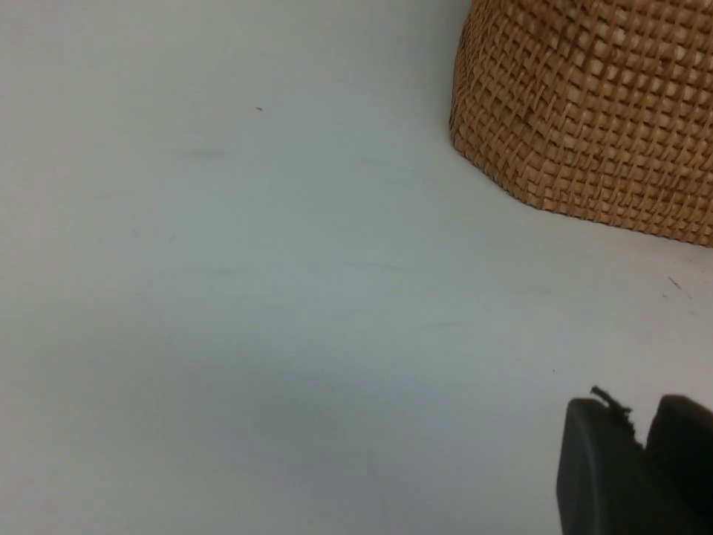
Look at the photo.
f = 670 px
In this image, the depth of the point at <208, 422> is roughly 0.222 m.
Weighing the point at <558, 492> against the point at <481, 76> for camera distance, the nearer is the point at <558, 492>.
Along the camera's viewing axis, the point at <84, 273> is 0.256 m out.
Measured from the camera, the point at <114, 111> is 0.326 m away.
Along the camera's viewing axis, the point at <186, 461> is 0.211 m out.
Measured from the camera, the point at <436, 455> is 0.229 m away.
